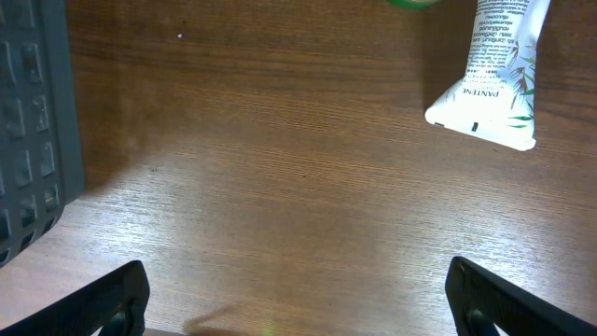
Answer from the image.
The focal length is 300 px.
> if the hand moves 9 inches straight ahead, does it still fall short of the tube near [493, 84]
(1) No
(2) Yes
(1)
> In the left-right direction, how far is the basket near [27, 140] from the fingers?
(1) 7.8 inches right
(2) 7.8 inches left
(2)
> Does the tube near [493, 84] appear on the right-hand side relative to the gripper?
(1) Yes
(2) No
(1)
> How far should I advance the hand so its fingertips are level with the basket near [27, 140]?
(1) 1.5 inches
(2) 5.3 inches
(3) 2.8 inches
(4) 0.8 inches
(2)
